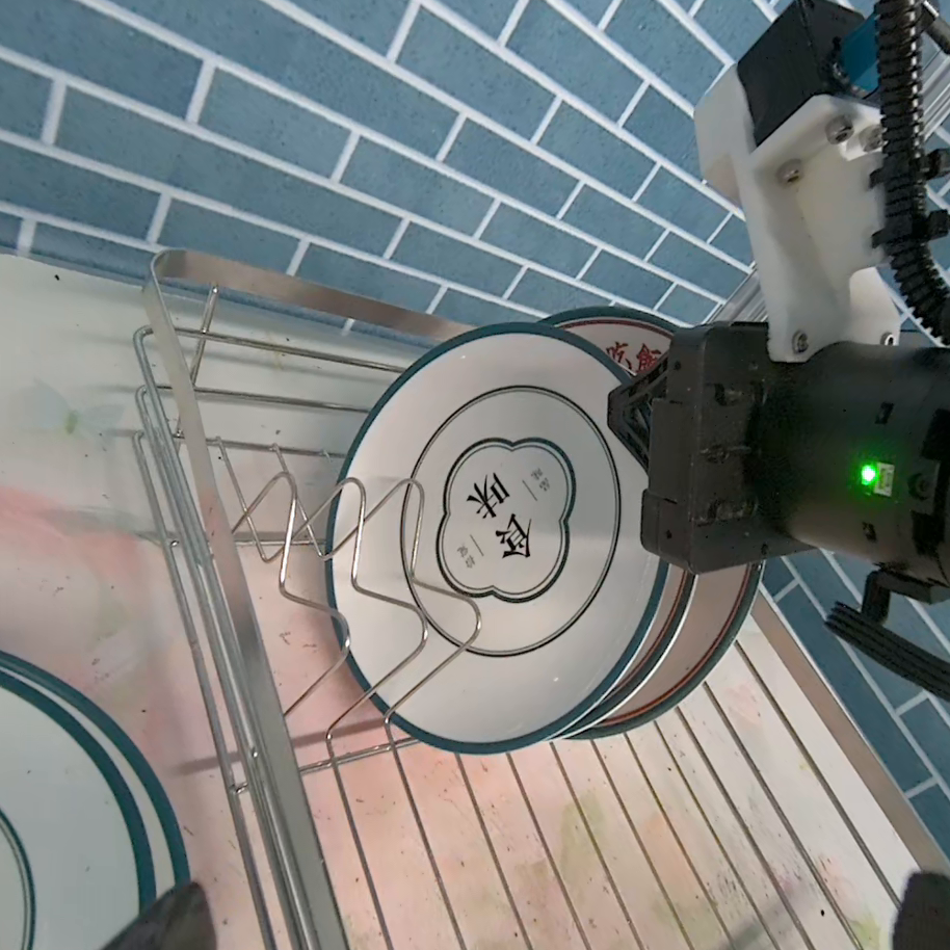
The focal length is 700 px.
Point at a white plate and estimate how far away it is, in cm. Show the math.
Pixel: (513, 530)
Edge pixels: (449, 343), (527, 745)
Apparent span = √((527 - 449)² + (745 - 343)²) = 409 px
Physical span ≈ 18.2 cm
Depth = focal length · physical span / apparent span = 700 · 18.2 / 409 = 31.1 cm
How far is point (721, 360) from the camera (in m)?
0.192
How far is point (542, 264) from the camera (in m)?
0.632
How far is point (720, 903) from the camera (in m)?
0.407
